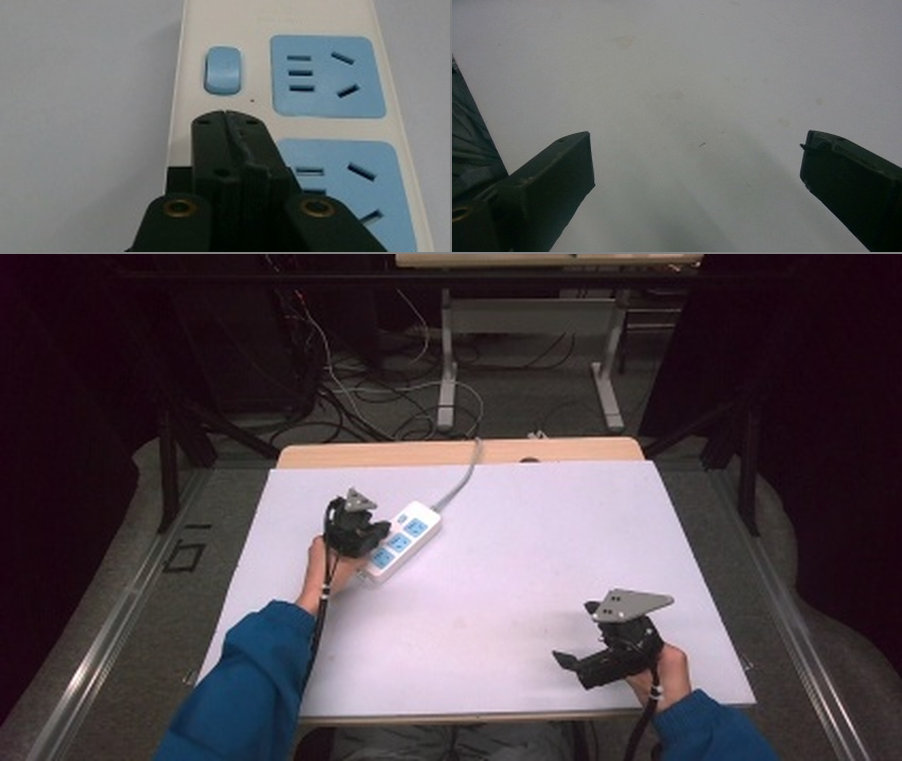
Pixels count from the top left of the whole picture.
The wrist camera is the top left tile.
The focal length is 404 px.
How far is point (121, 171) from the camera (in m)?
0.148
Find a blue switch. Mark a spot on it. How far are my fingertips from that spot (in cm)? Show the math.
Where the fingertips would meet: pixel (232, 151), depth ≈ 11.2 cm
Blue switch: pixel (221, 69), depth ≈ 13.0 cm
Ahead = object depth - fingertip depth = 13.0 - 11.2 = 1.8 cm
Right of the fingertips ≈ -0.2 cm
Down from the fingertips ≈ -2.6 cm
Distance = √(ahead² + right² + down²) = √(1.8² + (-0.2)² + (-2.6)²) = 3.2 cm
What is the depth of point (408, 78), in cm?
16.6
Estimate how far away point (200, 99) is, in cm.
12.8
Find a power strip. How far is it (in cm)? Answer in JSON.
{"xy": [321, 14], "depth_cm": 14.5}
